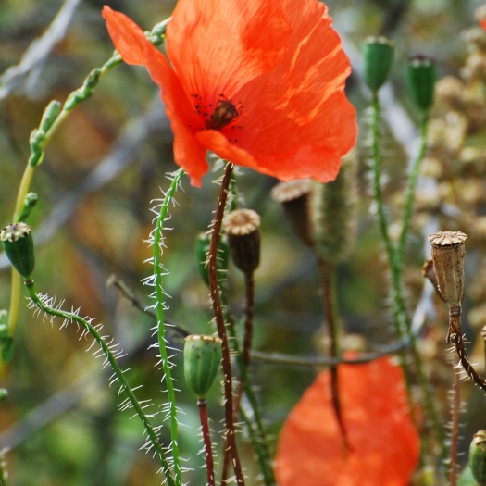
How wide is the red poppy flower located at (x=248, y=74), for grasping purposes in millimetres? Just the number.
58

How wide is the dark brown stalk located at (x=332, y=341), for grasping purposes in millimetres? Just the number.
2

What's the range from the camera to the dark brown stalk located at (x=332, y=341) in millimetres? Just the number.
458

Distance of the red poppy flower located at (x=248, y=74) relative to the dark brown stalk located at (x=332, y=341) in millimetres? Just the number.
83

